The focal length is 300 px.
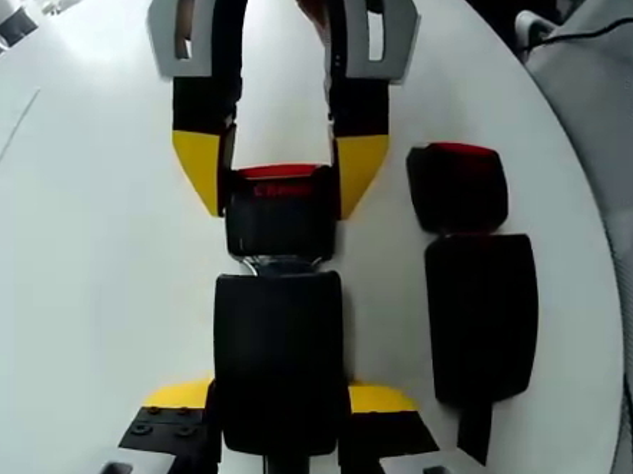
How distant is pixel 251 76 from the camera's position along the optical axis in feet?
0.640

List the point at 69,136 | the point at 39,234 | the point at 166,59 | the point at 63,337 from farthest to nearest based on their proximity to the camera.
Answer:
the point at 69,136
the point at 39,234
the point at 63,337
the point at 166,59

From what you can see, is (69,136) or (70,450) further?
(69,136)

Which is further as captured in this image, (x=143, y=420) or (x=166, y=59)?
(x=166, y=59)

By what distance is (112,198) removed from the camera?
0.158 metres

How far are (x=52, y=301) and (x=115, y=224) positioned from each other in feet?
0.223

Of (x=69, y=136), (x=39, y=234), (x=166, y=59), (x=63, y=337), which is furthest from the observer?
(x=69, y=136)

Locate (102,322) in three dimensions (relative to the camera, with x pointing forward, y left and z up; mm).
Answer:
(129, 114, -48)

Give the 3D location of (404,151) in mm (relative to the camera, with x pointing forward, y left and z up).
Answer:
(169, -53, 50)

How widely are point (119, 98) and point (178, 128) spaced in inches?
6.12

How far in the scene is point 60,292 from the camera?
13.4cm

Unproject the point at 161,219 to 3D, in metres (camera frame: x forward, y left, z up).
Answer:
(0.152, 0.086, 0.010)

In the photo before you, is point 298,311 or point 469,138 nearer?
point 298,311

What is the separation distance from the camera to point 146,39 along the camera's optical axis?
230 mm

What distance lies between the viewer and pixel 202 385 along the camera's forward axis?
0.090 metres

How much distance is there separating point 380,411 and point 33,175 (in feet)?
0.952

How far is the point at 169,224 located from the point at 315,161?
0.088m

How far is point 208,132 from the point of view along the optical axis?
0.358 feet

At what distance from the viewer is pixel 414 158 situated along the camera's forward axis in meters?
0.146

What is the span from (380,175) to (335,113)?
0.205ft

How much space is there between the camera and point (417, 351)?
0.424 ft

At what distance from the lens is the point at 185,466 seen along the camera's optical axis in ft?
0.166

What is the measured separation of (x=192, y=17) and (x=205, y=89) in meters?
0.030
